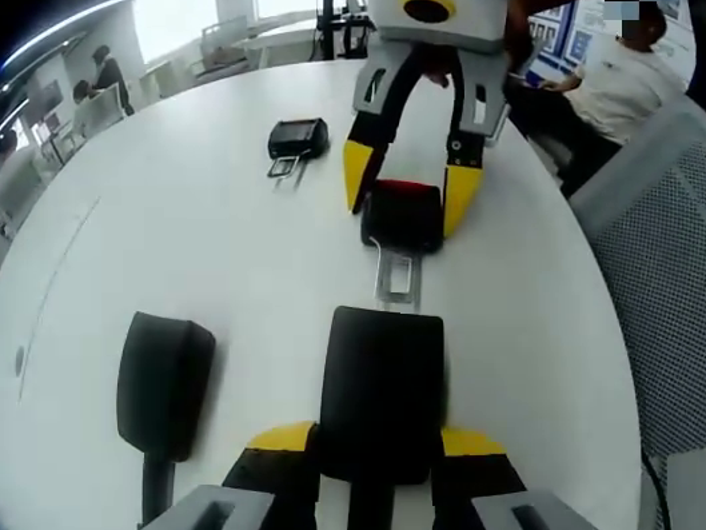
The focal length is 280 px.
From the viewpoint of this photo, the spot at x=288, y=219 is 20.2 centimeters away.
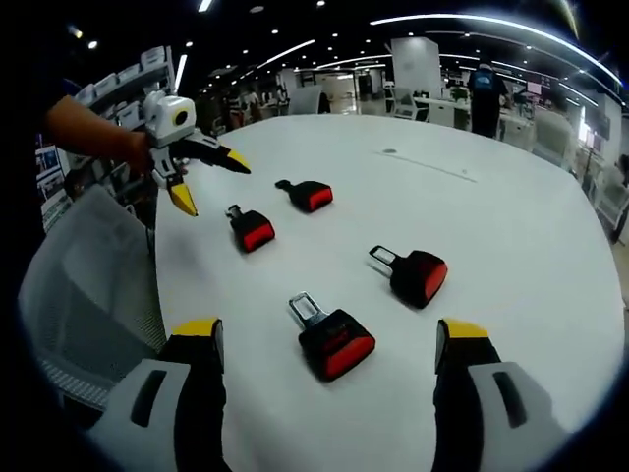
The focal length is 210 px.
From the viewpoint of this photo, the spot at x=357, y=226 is 29.3 centimeters away.
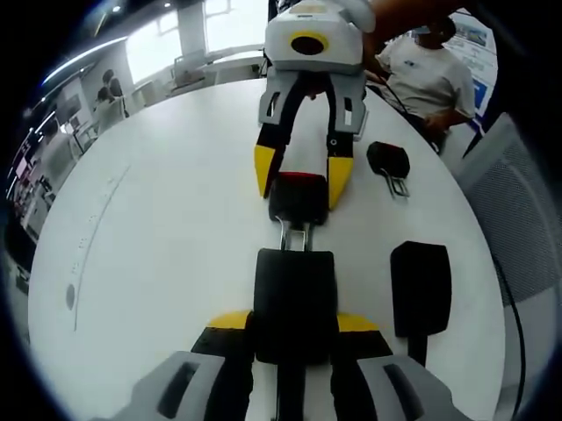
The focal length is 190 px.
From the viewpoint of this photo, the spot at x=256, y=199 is 17.9 centimeters away.
